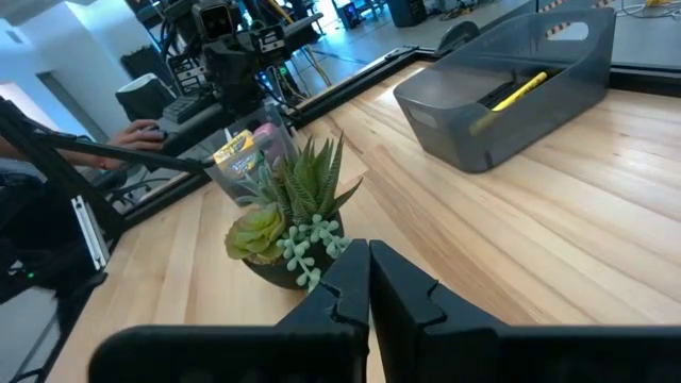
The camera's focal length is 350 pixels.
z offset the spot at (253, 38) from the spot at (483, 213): 0.176 m.
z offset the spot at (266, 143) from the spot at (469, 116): 0.213 m.
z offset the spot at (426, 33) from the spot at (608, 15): 2.743 m.
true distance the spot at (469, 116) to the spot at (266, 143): 0.306 m.
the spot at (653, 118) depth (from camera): 0.300 m.
